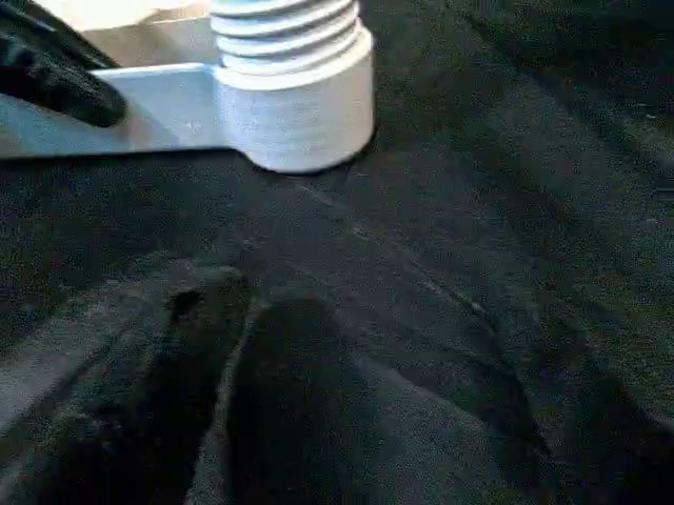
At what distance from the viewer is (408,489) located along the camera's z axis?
7.5cm

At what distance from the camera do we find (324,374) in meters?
0.089

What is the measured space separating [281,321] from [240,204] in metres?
0.046

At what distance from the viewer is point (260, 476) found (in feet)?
0.259

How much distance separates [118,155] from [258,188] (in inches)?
3.45

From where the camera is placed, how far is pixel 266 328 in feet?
0.319

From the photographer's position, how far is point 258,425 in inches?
3.32

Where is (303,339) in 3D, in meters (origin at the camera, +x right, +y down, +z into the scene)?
(-0.007, 0.019, 0.094)

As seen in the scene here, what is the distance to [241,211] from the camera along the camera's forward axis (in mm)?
125

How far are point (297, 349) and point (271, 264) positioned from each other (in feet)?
0.085

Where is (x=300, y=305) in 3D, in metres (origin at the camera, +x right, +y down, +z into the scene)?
(-0.008, 0.012, 0.100)

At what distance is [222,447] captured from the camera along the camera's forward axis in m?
0.082

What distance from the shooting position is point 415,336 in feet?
0.305

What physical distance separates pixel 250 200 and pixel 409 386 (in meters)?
0.075
